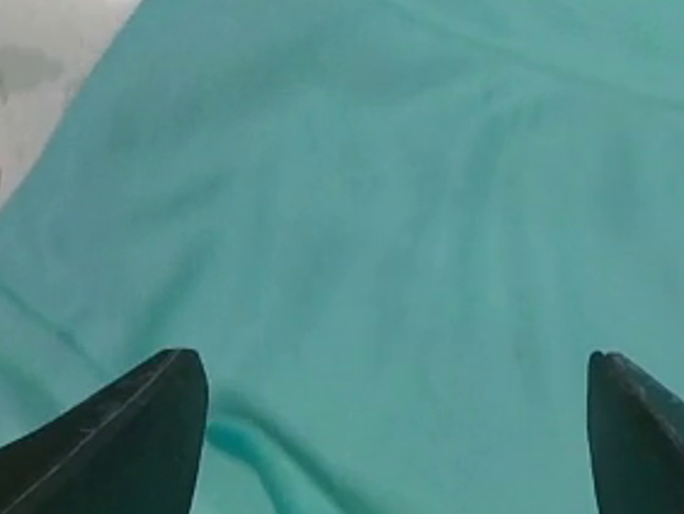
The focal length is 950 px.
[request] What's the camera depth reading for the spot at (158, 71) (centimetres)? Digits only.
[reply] 25.2
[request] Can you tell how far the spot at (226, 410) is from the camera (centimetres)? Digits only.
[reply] 26.9
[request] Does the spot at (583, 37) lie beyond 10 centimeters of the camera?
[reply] yes
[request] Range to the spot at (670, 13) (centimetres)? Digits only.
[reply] 24.6
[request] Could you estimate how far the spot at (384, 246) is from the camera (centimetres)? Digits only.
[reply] 25.9
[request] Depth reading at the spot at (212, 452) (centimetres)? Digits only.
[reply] 27.1
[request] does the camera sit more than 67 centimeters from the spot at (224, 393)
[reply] no
